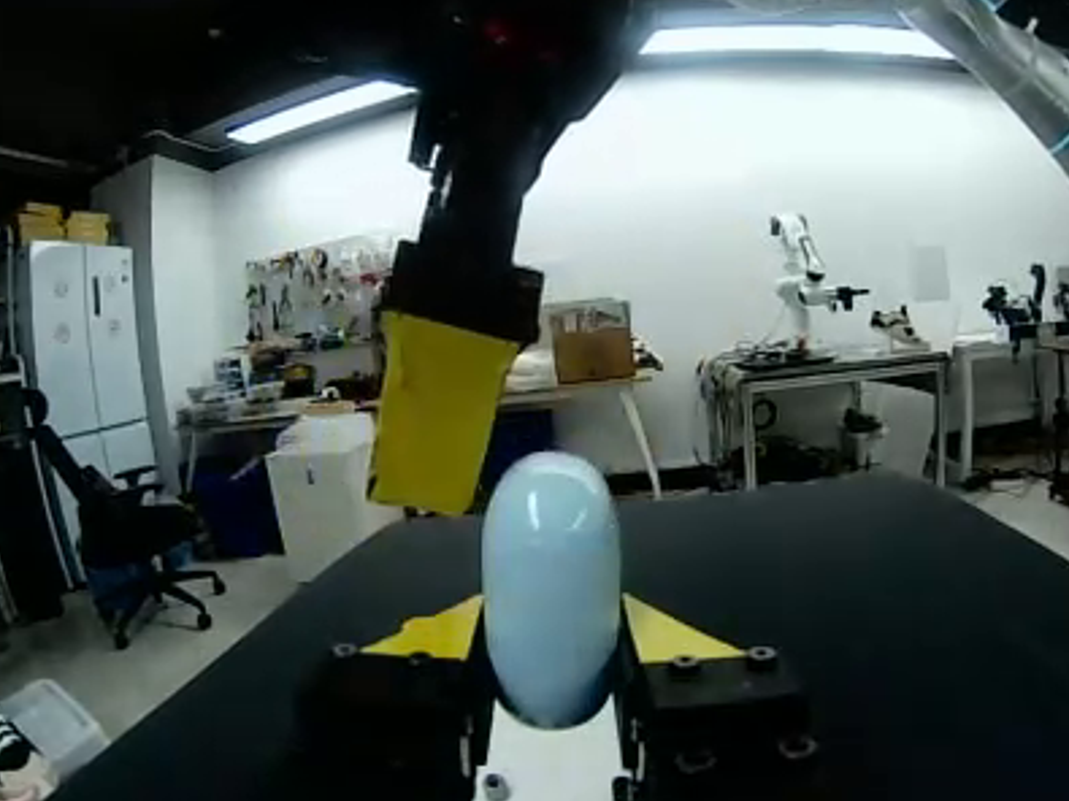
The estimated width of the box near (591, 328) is 0.3 meters.
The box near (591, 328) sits 2.5 meters from the camera.
